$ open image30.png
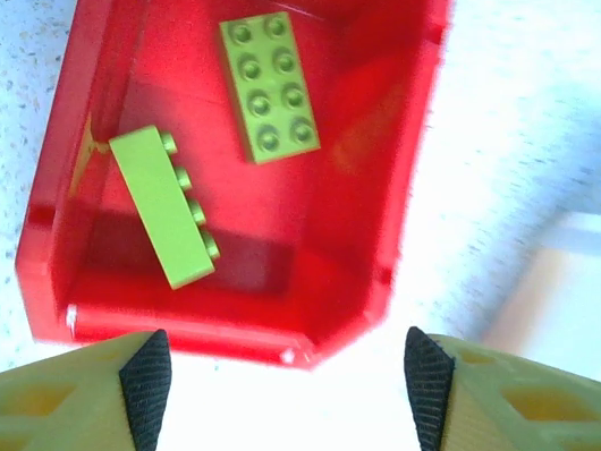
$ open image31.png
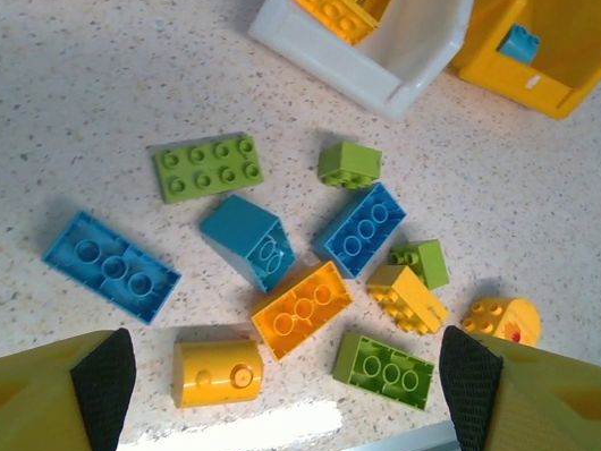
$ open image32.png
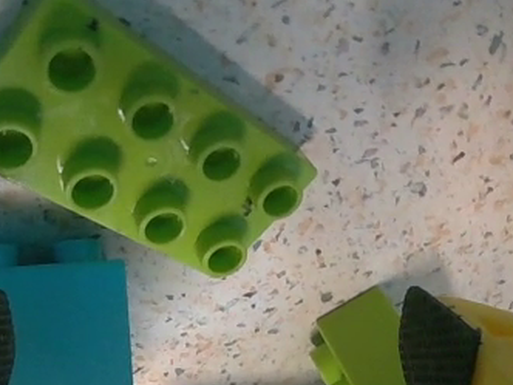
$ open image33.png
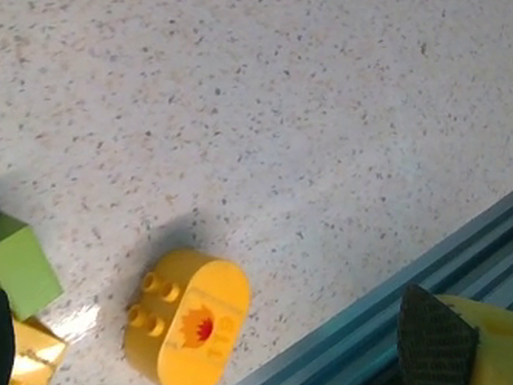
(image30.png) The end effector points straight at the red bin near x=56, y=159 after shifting 6.7cm to the left and 2.4cm up.
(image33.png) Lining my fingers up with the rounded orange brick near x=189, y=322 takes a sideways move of 0.8cm to the left.
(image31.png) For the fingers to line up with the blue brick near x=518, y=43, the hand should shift 19.9cm to the right.
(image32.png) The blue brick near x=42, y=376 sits 3.2cm from the gripper's fingertips.
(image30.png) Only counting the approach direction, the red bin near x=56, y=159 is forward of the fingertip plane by 4.8cm.
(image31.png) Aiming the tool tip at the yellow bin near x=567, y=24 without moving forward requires 25.4cm to the right and 2.9cm up.
